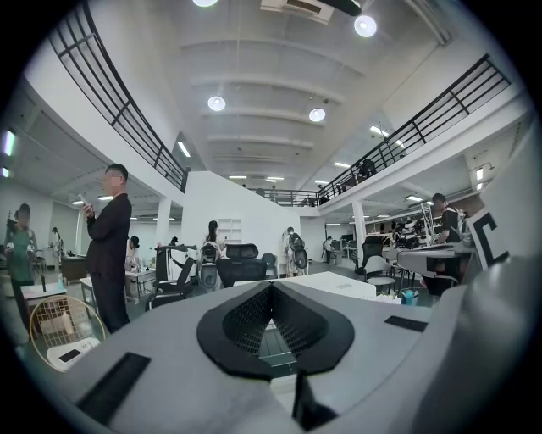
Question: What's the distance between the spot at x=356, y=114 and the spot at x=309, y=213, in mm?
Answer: approximately 4849 mm

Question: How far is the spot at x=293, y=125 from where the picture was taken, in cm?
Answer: approximately 533.7 cm

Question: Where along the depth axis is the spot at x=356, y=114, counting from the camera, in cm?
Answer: approximately 345.2 cm

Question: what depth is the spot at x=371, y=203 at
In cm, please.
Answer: approximately 464.8 cm

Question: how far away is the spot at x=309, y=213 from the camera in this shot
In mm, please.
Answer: approximately 6461 mm

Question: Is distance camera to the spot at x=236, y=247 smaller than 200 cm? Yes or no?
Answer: yes

